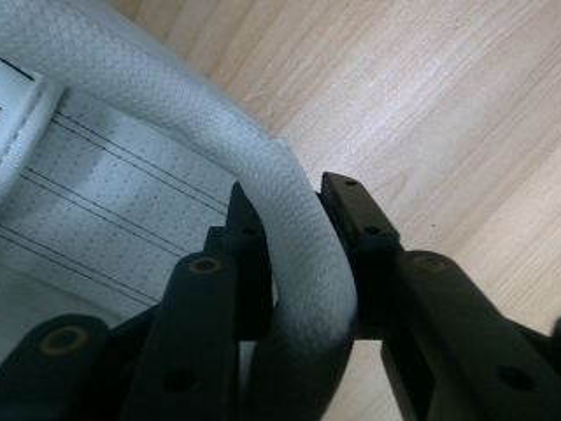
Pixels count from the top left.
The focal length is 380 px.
which is deeper the spot at (432, 78) or the spot at (111, 183)
[1] the spot at (432, 78) [2] the spot at (111, 183)
-> 1
If I'm looking through this camera, how far away is the spot at (200, 37)?
[1] 8.4 centimetres [2] 13.3 centimetres [3] 5.3 centimetres
-> 2
Estimate the camera's range to the spot at (297, 200).
[1] 8.1 centimetres [2] 4.5 centimetres
-> 1
